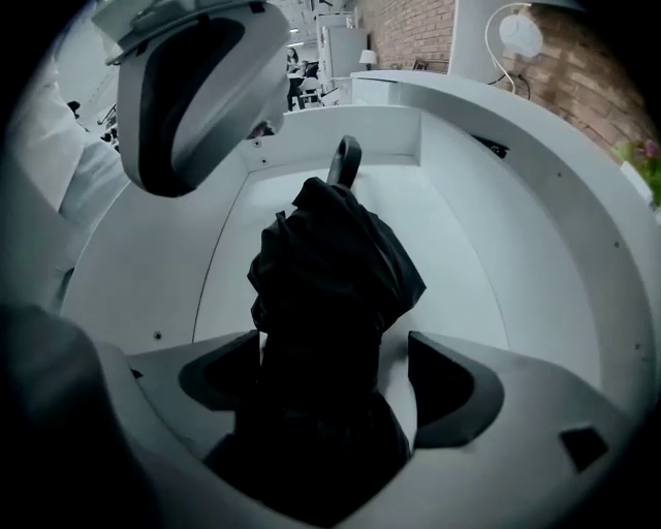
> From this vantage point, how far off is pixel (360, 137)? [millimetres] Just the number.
219
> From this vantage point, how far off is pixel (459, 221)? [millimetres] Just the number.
151
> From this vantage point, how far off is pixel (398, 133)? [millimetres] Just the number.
208
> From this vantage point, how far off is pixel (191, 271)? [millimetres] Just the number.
141
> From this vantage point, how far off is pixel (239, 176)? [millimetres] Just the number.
236
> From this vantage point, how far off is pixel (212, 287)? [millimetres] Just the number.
150
